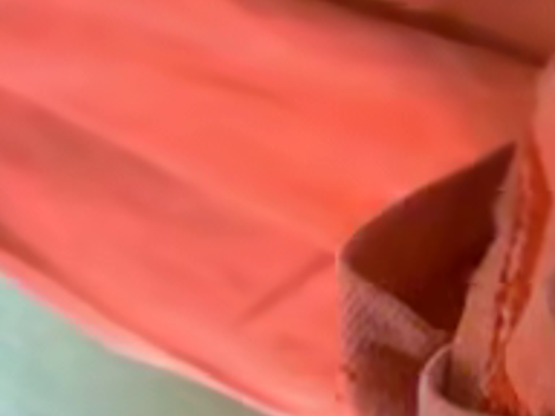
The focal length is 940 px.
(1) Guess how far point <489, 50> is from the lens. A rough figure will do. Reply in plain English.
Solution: Looking through the camera, point <489, 50> is about 22 centimetres away.
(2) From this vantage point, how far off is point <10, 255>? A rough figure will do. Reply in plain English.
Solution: The distance between the lens and point <10, 255> is 31 centimetres.
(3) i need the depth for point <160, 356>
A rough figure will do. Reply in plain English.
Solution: The distance from the camera to point <160, 356> comes out to 30 centimetres.
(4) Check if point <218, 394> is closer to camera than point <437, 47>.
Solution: nope
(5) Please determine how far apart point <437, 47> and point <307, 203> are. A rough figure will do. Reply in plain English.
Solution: The straight-line distance between point <437, 47> and point <307, 203> is 6 centimetres.
